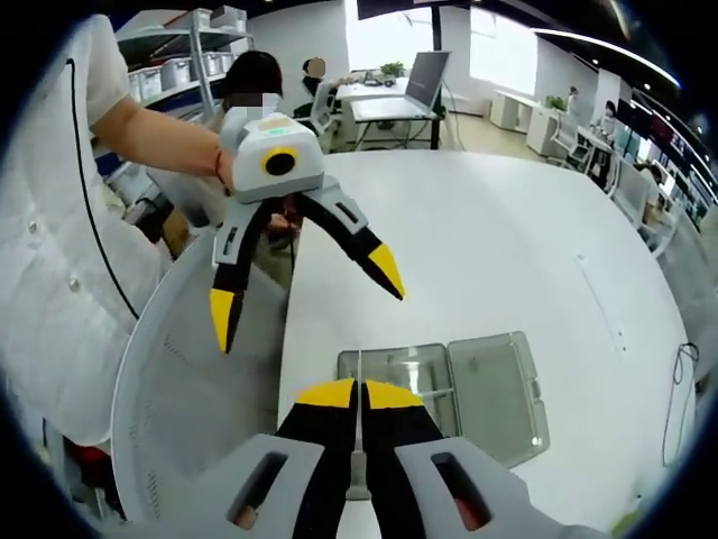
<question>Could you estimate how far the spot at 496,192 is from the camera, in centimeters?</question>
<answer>~49.5 cm</answer>
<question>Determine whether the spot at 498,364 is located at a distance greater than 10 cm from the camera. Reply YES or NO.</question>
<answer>YES</answer>
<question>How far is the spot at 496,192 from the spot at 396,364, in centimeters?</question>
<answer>~48.4 cm</answer>
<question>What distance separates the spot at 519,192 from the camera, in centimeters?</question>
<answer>~49.8 cm</answer>
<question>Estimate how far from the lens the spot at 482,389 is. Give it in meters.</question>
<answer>~0.215 m</answer>
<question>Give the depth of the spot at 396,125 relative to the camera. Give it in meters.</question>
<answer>~2.641 m</answer>
